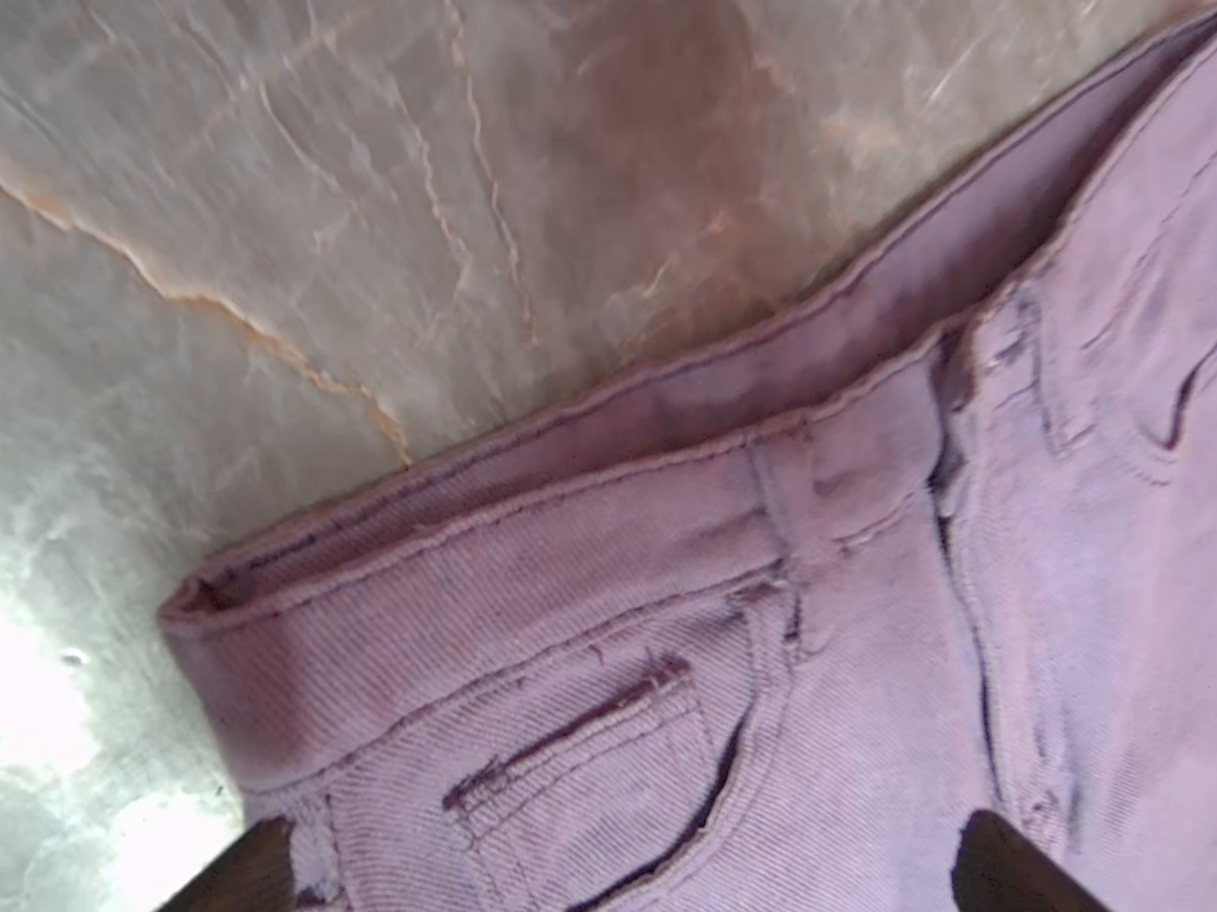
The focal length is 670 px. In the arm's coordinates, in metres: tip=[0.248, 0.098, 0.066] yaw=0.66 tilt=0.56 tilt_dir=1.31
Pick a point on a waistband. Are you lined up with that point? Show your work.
Waistband: at (622, 502)
Where the gripper would land: (526, 706)
Gap right in the image ≈ 0.021 m
Gap up in the image ≈ 0.038 m
Image right, in the arm's axes = (cos(yaw), sin(yaw)) = (cos(0.66), sin(0.66)) = (0.790, 0.613)
Image up, in the arm's axes = (-sin(yaw), cos(yaw)) = (-0.613, 0.790)
Move = gap right × image right + gap up × image up = 0.021 × (0.790, 0.613) + 0.038 × (-0.613, 0.790) = (-0.007, 0.043) m
New position = tip + move = (0.248, 0.098) + (-0.007, 0.043) = (0.241, 0.141) m
Distance to move = √((-0.007)² + 0.043²) = 0.044 m
Lined up (within 0.02 m)? 0.044 ≥ 0.02, so no
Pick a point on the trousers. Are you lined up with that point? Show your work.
Trousers: at (628, 692)
Where the gripper would land: (526, 706)
Gap right in the image ≈ 0.023 m
Gap up in the image ≈ -0.001 m
Image right, in the arm's axes = (cos(yaw), sin(yaw)) = (cos(0.66), sin(0.66)) = (0.790, 0.613)
Image up, in the arm's axes = (-sin(yaw), cos(yaw)) = (-0.613, 0.790)
Move = gap right × image right + gap up × image up = 0.023 × (0.790, 0.613) + (-0.001) × (-0.613, 0.790) = (0.019, 0.013) m
New position = tip + move = (0.248, 0.098) + (0.019, 0.013) = (0.267, 0.111) m
Distance to move = √(0.019² + 0.013²) = 0.023 m
Lined up (within 0.02 m)? 0.023 ≥ 0.02, so no
